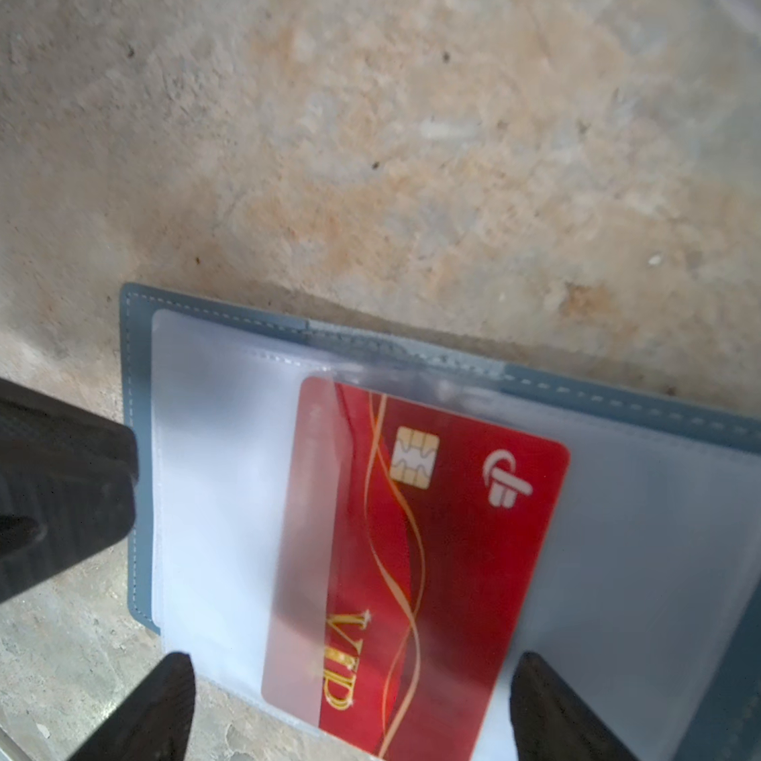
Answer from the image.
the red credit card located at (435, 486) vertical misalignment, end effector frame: Up: 3.5 centimetres
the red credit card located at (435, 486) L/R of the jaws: Right
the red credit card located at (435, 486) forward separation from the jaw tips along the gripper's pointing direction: 1.5 centimetres
